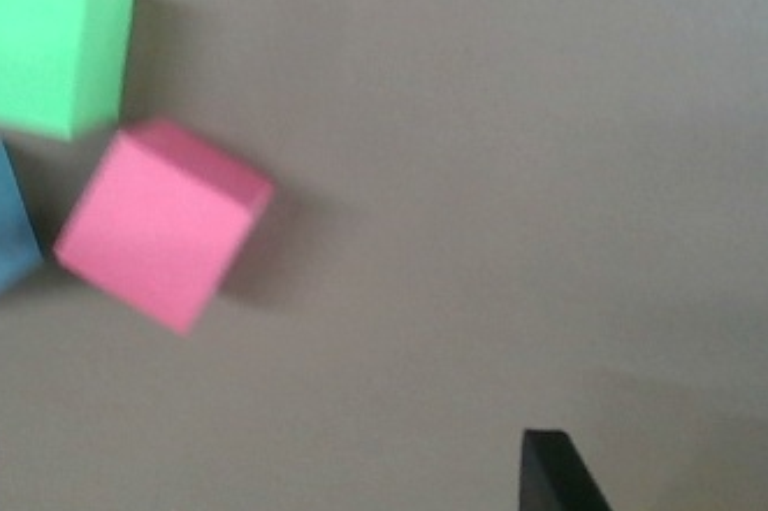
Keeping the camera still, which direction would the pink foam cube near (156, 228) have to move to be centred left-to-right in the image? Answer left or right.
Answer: right
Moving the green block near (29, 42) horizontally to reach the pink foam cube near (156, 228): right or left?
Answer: right
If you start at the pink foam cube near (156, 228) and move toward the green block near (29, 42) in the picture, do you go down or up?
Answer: up
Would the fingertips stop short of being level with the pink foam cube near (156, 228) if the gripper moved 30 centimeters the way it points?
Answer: No.
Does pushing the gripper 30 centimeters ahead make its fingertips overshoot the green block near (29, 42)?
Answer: Yes.
